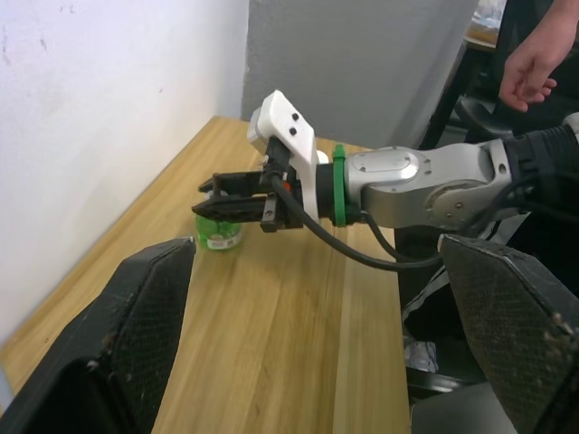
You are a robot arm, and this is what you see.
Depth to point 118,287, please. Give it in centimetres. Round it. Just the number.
7

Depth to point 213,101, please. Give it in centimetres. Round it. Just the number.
63

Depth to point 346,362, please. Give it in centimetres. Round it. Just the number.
27

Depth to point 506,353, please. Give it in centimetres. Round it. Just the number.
7

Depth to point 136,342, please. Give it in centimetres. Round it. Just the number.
7

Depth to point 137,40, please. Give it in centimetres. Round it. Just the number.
37

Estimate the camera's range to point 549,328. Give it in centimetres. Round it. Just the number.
6

